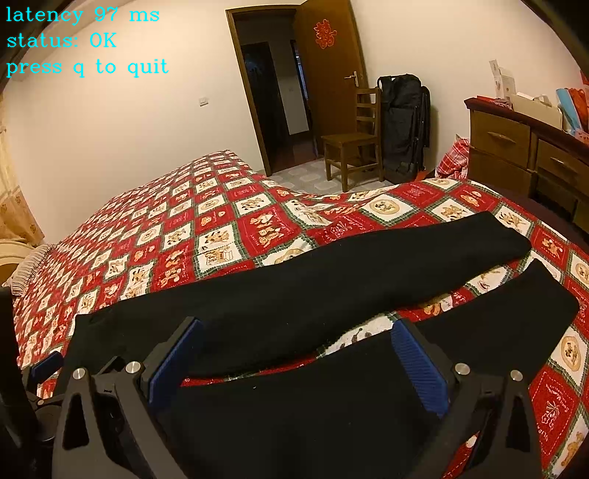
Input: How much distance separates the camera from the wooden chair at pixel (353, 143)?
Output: around 1619 mm
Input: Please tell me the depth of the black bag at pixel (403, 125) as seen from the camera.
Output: around 1346 mm
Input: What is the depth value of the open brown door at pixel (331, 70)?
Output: around 1708 mm
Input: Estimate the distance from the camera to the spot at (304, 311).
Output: around 233 mm
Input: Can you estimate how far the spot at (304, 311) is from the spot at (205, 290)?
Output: around 151 mm
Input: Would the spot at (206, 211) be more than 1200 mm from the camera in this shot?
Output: no
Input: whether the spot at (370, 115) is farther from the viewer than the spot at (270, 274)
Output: yes
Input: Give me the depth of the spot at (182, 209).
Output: around 607 mm
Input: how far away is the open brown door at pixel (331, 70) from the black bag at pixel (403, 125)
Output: around 1060 mm
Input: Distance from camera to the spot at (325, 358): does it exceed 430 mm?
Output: no
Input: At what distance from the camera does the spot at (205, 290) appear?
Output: around 298 mm
